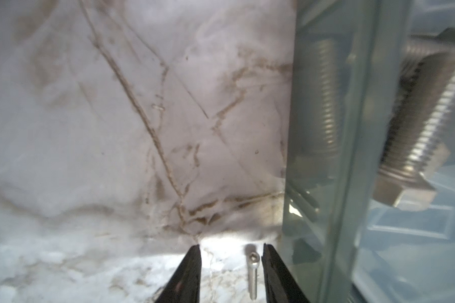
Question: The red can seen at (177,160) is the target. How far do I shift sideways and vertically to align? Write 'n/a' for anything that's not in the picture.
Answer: n/a

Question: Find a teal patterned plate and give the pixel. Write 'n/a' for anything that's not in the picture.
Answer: n/a

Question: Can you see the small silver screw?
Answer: Yep

